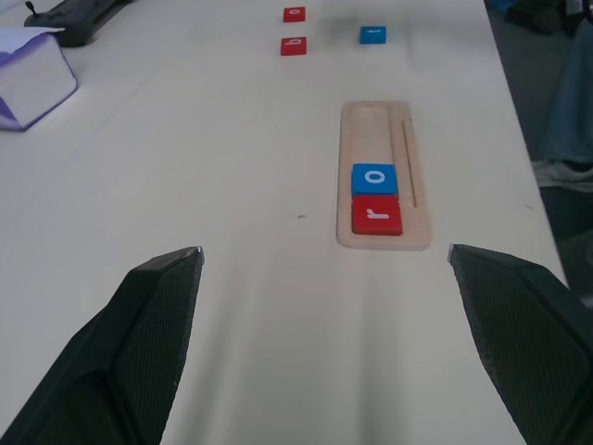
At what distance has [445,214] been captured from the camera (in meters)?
0.237

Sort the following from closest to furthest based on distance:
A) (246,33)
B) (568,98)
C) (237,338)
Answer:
(237,338) < (246,33) < (568,98)

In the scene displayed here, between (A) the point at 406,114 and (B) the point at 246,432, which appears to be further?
(A) the point at 406,114

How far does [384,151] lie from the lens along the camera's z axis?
27.5cm

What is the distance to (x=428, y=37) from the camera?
1.294 feet

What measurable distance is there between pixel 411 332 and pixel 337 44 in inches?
12.88

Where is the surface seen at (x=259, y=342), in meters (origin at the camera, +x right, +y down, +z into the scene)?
(-0.020, 0.062, 0.187)

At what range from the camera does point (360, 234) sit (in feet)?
0.741

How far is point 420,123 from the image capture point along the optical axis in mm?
298

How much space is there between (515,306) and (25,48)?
40.9 cm

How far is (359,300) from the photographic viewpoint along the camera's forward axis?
0.201 m

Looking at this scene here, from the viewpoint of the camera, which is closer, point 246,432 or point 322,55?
point 246,432

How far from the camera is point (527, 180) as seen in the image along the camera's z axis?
253mm

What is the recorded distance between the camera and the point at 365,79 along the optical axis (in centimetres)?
34.6

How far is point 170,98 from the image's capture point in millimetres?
349

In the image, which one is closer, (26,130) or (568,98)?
(26,130)

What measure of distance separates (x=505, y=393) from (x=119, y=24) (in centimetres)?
58.2

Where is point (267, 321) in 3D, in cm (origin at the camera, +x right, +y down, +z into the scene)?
(-1.6, 5.3, 19.5)

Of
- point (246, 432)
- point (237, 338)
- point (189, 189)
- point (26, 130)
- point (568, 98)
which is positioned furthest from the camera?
point (568, 98)

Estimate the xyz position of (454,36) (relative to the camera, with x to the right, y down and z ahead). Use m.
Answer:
(0.171, -0.205, 0.392)

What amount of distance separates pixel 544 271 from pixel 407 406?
0.118 metres

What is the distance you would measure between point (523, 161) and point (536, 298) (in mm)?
239

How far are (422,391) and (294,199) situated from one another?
0.141 meters
